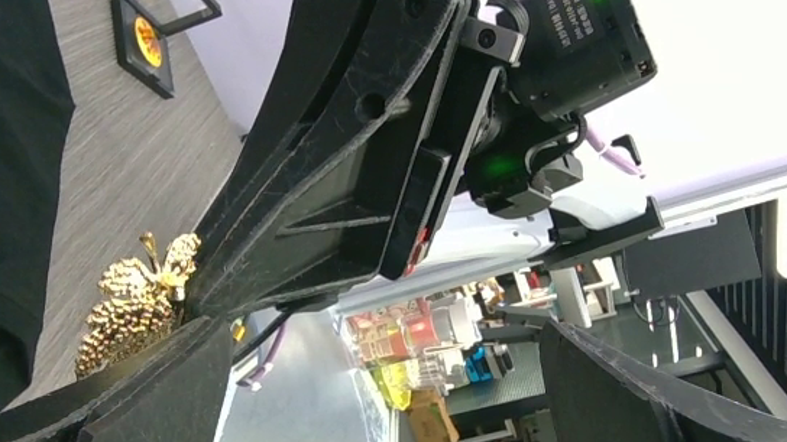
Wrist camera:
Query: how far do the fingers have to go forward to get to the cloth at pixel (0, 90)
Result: approx. 8.4 inches
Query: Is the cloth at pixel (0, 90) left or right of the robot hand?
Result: left
